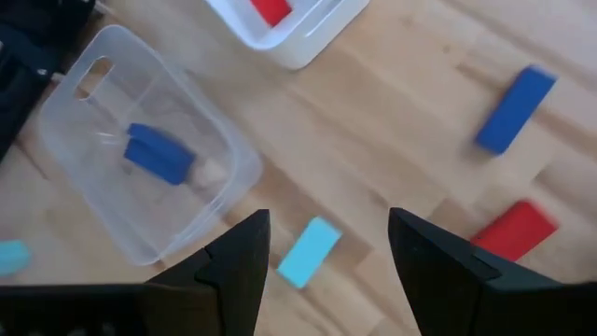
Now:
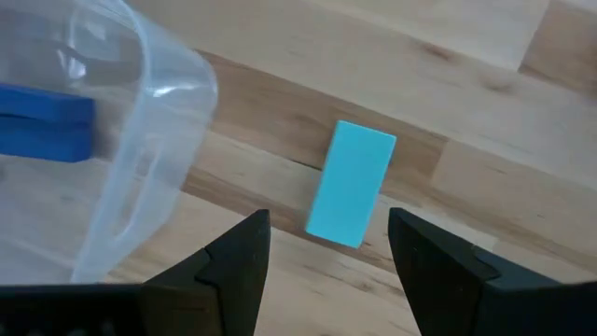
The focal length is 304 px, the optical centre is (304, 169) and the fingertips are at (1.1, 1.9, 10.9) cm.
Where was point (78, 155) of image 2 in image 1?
[175, 179]
